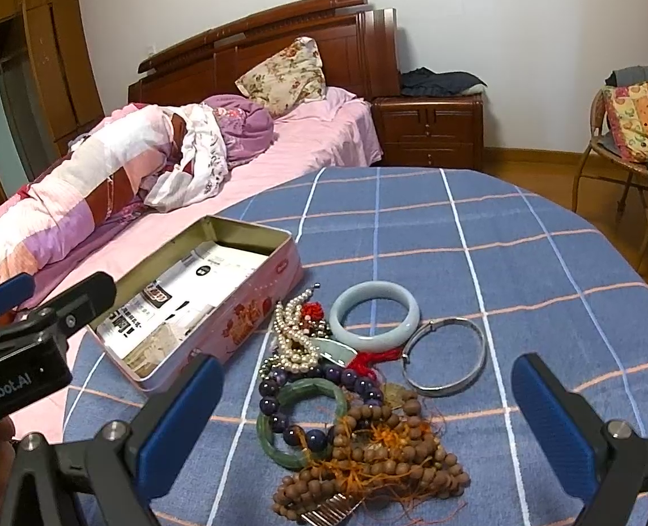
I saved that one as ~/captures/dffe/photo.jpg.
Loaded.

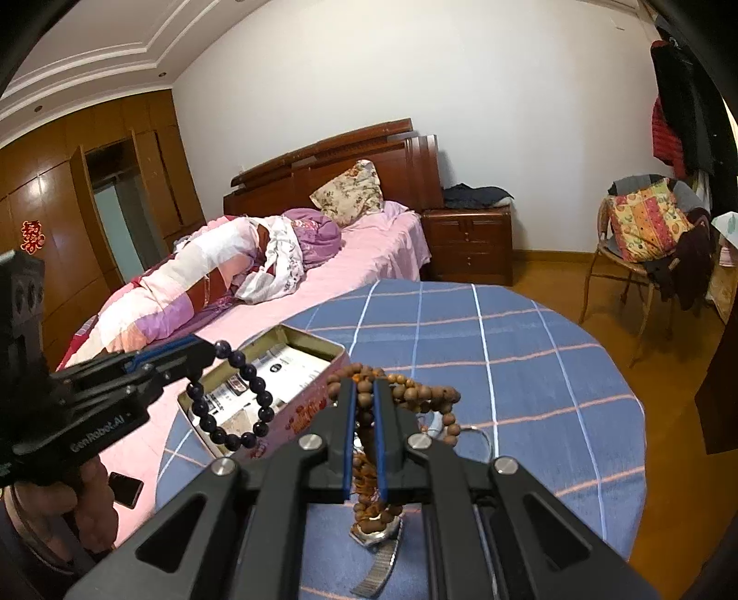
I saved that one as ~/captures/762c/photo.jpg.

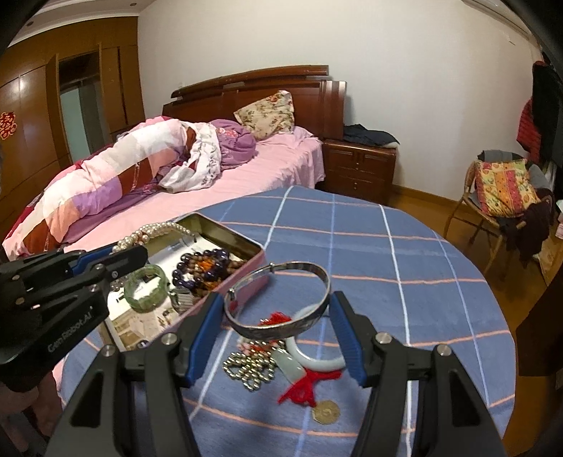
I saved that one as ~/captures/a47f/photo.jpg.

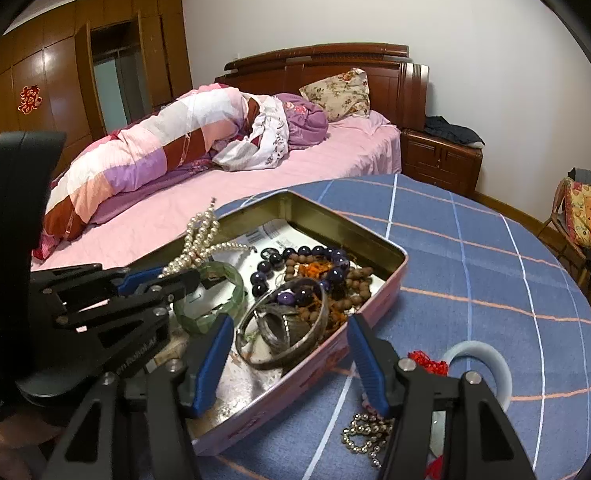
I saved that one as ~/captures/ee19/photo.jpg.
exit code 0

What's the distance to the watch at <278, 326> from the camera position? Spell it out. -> Six inches
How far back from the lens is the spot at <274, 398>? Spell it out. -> Four inches
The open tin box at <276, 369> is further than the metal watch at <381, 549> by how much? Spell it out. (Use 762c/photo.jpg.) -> Nine inches
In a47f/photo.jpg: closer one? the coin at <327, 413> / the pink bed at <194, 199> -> The coin
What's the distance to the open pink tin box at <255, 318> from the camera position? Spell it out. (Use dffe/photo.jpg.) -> Twelve inches
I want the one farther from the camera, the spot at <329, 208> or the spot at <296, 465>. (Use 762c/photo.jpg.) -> The spot at <329, 208>
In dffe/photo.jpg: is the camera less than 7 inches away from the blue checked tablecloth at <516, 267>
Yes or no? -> No
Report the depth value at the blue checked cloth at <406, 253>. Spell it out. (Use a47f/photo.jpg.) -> Eleven inches
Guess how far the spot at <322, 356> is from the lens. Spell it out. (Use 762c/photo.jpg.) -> Fifteen inches
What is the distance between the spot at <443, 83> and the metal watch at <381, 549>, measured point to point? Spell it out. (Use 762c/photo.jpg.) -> Eighty-four inches
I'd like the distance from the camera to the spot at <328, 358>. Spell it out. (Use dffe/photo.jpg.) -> Ten inches
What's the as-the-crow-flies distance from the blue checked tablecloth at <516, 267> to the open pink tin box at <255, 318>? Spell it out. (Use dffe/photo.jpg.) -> Ten inches
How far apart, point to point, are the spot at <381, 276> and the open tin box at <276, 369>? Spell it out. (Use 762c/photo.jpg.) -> Thirty-two inches
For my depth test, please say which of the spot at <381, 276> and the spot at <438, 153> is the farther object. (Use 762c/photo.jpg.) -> The spot at <438, 153>
